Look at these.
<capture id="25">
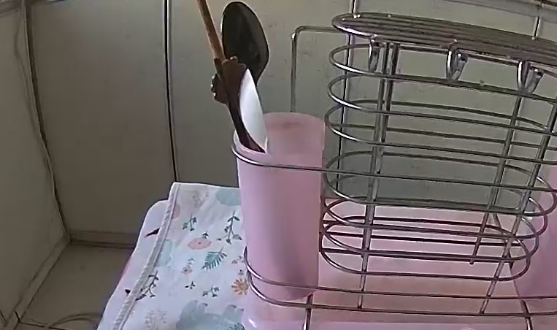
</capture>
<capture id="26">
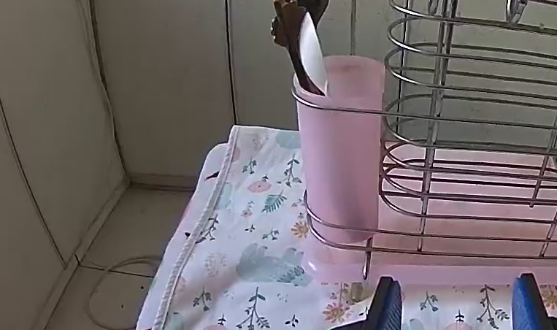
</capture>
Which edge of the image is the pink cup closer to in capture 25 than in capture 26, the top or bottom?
Bottom.
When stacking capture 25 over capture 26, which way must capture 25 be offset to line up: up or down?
Up.
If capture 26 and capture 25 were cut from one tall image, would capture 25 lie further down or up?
Up.
